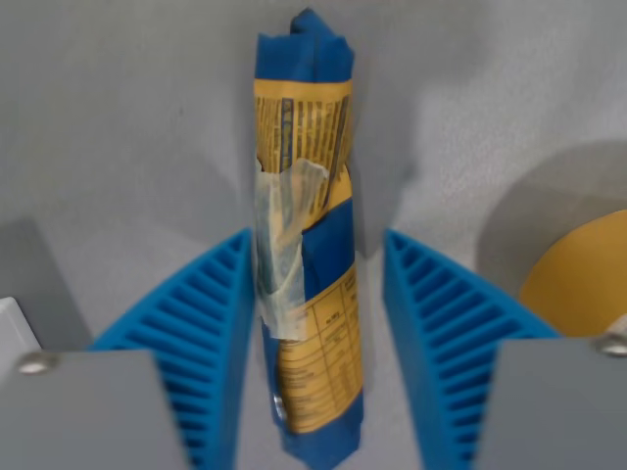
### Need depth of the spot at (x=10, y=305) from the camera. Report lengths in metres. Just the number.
0.218

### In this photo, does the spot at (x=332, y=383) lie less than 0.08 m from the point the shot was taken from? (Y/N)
N.

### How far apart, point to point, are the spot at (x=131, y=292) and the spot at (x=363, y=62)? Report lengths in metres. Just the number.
0.117

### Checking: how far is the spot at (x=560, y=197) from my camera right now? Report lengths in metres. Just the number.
0.207

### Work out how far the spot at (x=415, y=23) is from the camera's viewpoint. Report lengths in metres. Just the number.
0.183

